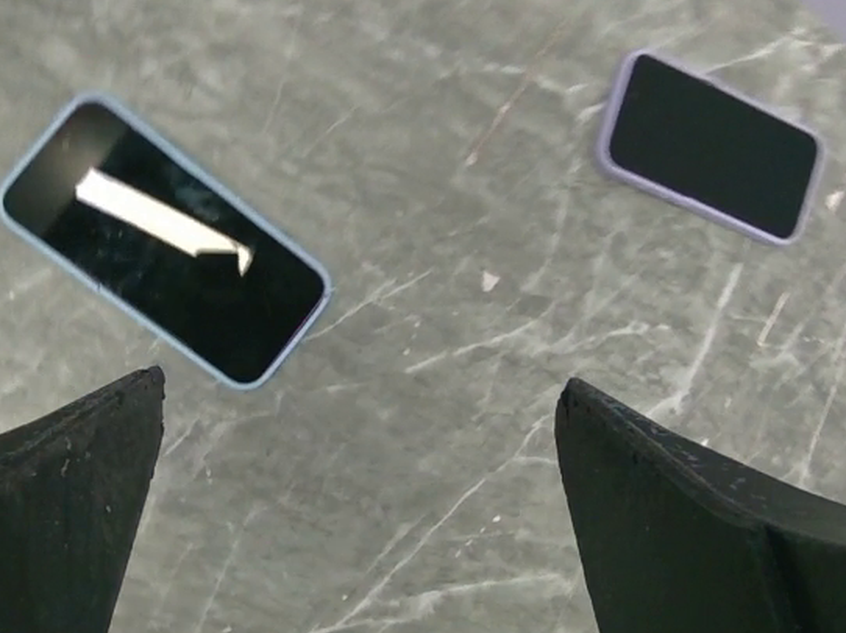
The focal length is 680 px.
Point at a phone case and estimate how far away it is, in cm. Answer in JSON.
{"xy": [95, 97], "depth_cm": 31.9}
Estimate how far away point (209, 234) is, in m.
0.33
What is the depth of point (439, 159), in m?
0.37
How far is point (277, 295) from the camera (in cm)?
34.3
